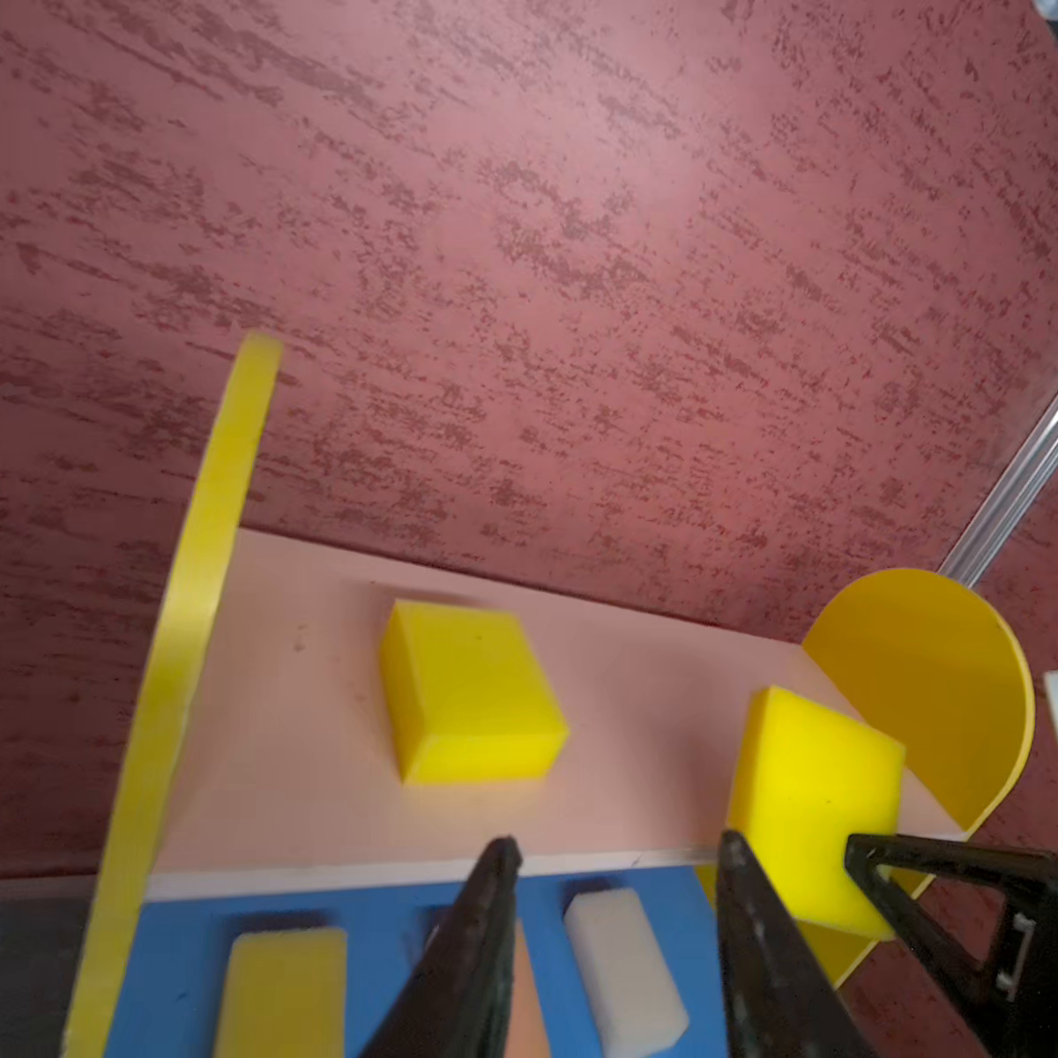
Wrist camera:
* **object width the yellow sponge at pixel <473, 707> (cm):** 8
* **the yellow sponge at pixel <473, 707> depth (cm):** 26
